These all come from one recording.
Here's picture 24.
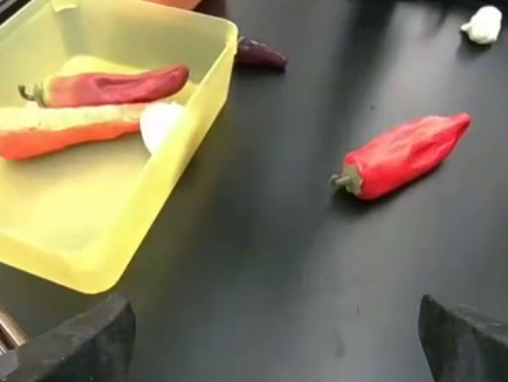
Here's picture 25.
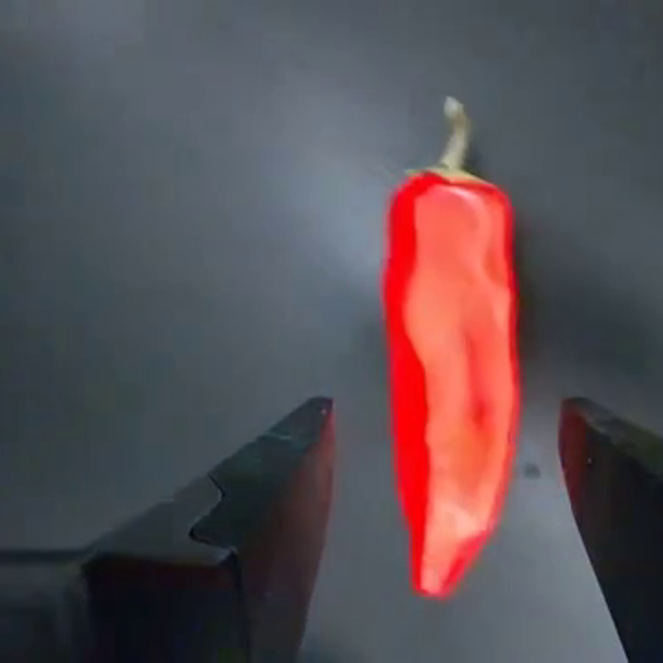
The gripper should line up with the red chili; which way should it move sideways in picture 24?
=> Left.
